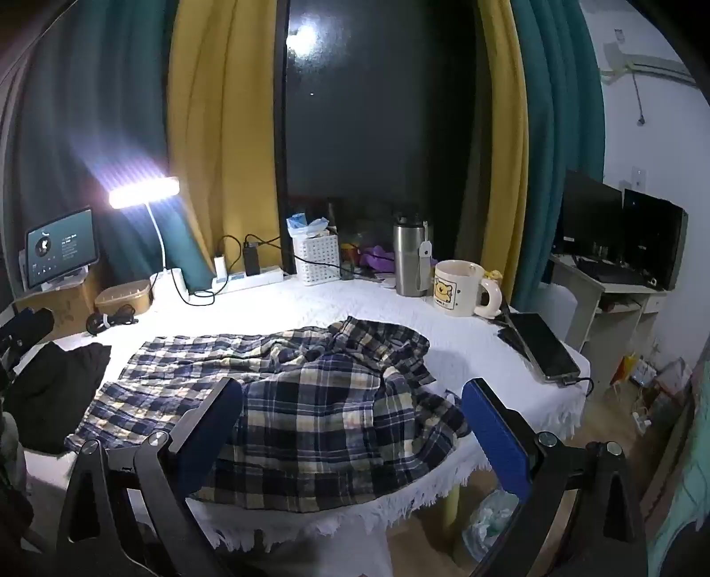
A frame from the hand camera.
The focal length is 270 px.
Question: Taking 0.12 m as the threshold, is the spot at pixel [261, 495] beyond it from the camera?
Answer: yes

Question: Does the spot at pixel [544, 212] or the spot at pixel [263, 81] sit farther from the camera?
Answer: From the camera's viewpoint, the farther of the spot at pixel [544, 212] and the spot at pixel [263, 81] is the spot at pixel [544, 212].

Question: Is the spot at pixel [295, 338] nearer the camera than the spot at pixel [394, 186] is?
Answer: yes

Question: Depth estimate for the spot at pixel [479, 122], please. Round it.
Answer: The scene depth at the spot at pixel [479, 122] is 0.65 m.

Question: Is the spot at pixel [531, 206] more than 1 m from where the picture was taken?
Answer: no

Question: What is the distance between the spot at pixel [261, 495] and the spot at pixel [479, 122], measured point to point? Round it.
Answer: From the spot at pixel [261, 495] to the spot at pixel [479, 122] it is 0.98 m.

